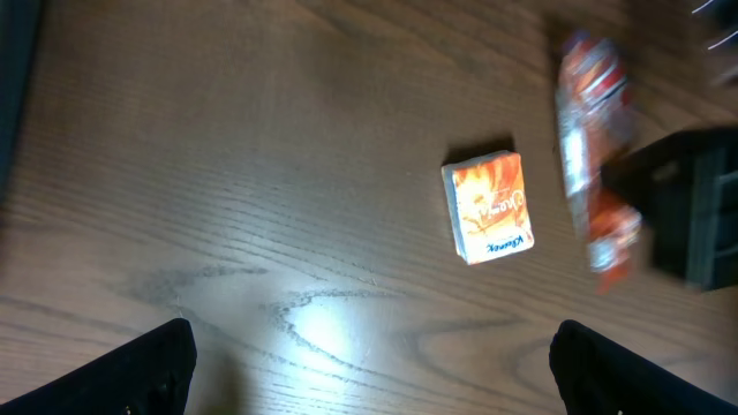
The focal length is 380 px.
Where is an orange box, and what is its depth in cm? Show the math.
Pixel: (482, 180)
Endpoints: (479, 157), (498, 256)
Apparent size = √((498 - 479)² + (256 - 157)²) = 101 px
Real size ≈ 7.4 cm
Distance = focal length × real size / apparent size = 380 × 7.4 / 101 = 27.8 cm
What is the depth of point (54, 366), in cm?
28.3
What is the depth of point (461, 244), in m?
0.279
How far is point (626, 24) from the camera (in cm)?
27.5
